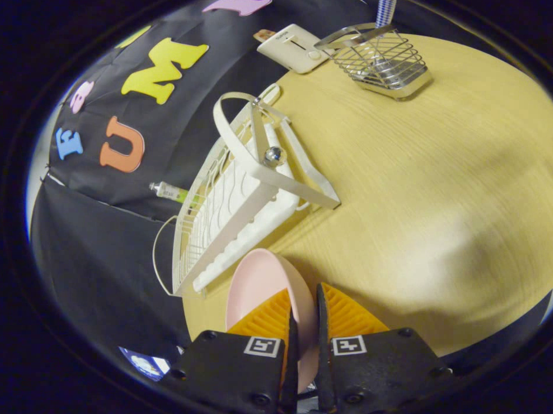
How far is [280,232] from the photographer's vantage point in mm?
210

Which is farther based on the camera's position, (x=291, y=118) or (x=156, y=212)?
(x=156, y=212)

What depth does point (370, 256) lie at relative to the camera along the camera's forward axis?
0.388 feet

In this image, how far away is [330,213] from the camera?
0.16m

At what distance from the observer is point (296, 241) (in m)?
0.18

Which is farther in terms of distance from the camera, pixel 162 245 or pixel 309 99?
pixel 162 245

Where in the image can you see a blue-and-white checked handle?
[386,10]

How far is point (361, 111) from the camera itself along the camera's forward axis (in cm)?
17.9

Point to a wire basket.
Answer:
(386, 61)

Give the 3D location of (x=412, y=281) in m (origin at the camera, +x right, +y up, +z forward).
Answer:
(0.083, -0.055, 0.086)

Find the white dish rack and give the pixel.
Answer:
[239,197]

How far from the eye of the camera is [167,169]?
0.83m

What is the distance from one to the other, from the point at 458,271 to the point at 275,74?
2.714ft

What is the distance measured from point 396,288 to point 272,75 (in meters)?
0.82

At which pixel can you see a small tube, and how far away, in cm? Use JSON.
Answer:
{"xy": [168, 191], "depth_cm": 62.3}

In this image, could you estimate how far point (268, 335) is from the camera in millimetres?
69

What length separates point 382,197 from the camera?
5.01 inches

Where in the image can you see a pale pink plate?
[256, 283]

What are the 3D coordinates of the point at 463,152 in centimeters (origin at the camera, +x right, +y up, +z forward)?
(13.2, 4.9, 7.9)

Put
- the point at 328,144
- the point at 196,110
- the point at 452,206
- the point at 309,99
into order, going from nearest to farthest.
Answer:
1. the point at 452,206
2. the point at 328,144
3. the point at 309,99
4. the point at 196,110

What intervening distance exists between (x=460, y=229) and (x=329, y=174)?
134 millimetres

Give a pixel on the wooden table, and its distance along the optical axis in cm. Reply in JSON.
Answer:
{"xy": [427, 190], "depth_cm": 9.9}

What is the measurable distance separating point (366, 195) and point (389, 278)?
0.253 ft
